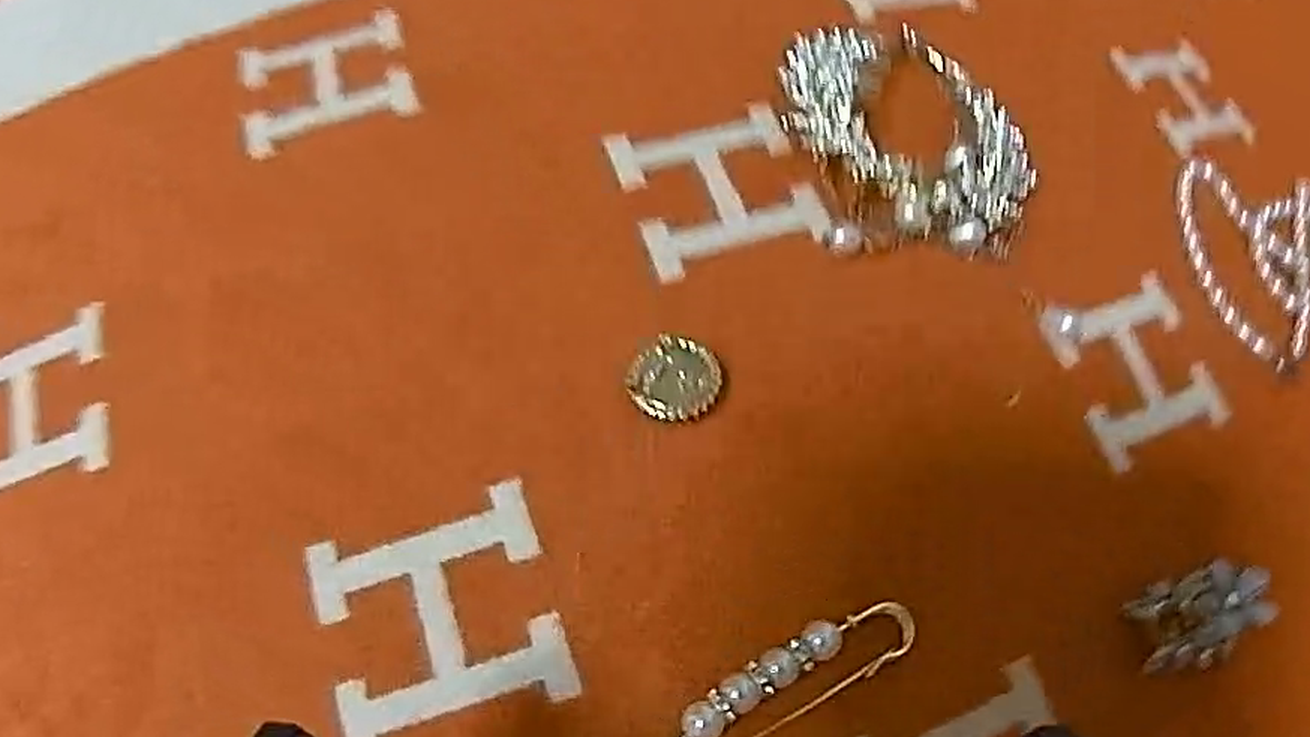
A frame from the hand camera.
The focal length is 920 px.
Which sideways nudge to the crystal brooch at [1202, 614] is the risky one with the pearl safety-pin brooch at [790, 682] nearby, left or right from the camera's view? Answer in JSON. Answer: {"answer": "left"}
Viewed upside down, would the gold round pendant look higher in the photo than the crystal brooch at [1202, 614]? Answer in JSON. Answer: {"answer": "no"}
